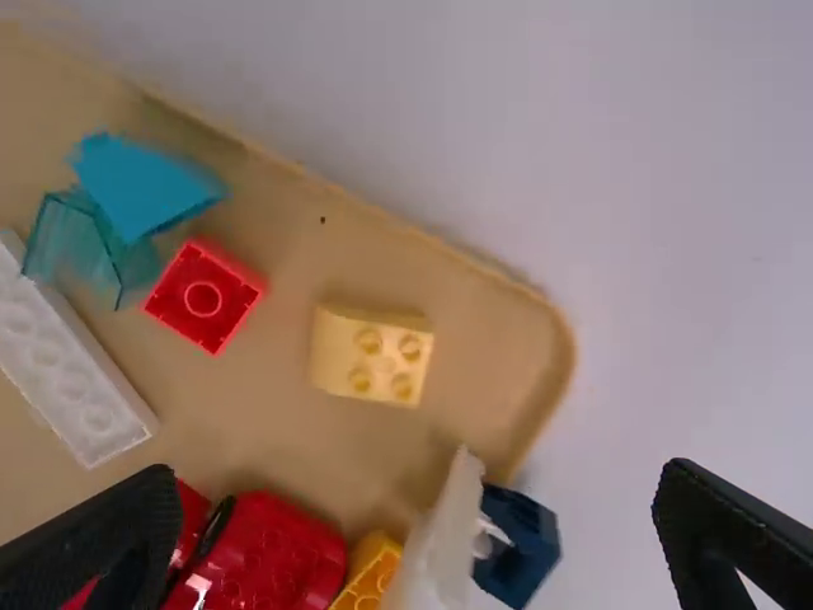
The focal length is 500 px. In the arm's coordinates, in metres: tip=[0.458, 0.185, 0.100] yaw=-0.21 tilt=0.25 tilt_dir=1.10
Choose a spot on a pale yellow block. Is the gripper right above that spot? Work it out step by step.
Pale yellow block: at (371, 357)
Spot straight below the gripper: (401, 341)
Offset right in the picture ≈ -0.012 m
Offset up in the picture ≈ -0.007 m
Picture right, in the arm's axes = (cos(yaw), sin(yaw)) = (cos(-0.21), sin(-0.21)) = (0.978, -0.208)
Picture up, in the arm's axes = (-sin(yaw), cos(yaw)) = (0.208, 0.978)
Move = offset right × picture right + offset up × picture up = -0.012 × (0.978, -0.208) + (-0.007) × (0.208, 0.978) = (-0.013, -0.004) m
New position = tip + move = (0.458, 0.185) + (-0.013, -0.004) = (0.445, 0.181) m
Distance to move = √((-0.013)² + (-0.004)²) = 0.014 m
Lined up (within 0.02 m)? 0.014 < 0.02, so yes
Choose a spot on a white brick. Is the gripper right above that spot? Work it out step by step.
White brick: at (70, 369)
Spot straight below the gripper: (401, 341)
Offset right in the picture ≈ -0.133 m
Offset up in the picture ≈ -0.010 m
Picture right, in the arm's axes = (cos(yaw), sin(yaw)) = (cos(-0.21), sin(-0.21)) = (0.978, -0.208)
Picture up, in the arm's axes = (-sin(yaw), cos(yaw)) = (0.208, 0.978)
Move = offset right × picture right + offset up × picture up = -0.133 × (0.978, -0.208) + (-0.010) × (0.208, 0.978) = (-0.132, 0.018) m
New position = tip + move = (0.458, 0.185) + (-0.132, 0.018) = (0.326, 0.203) m
Distance to move = √((-0.132)² + 0.018²) = 0.133 m
Lined up (within 0.02 m)? 0.133 ≥ 0.02, so no
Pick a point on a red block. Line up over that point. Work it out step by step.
Red block: at (206, 296)
Spot straight below the gripper: (401, 341)
Offset right in the picture ≈ -0.073 m
Offset up in the picture ≈ 0.020 m
Picture right, in the arm's axes = (cos(yaw), sin(yaw)) = (cos(-0.21), sin(-0.21)) = (0.978, -0.208)
Picture up, in the arm's axes = (-sin(yaw), cos(yaw)) = (0.208, 0.978)
Move = offset right × picture right + offset up × picture up = -0.073 × (0.978, -0.208) + 0.020 × (0.208, 0.978) = (-0.067, 0.035) m
New position = tip + move = (0.458, 0.185) + (-0.067, 0.035) = (0.391, 0.220) m
Distance to move = √((-0.067)² + 0.035²) = 0.076 m
Lined up already (within 0.02 m)? 0.076 ≥ 0.02, so no
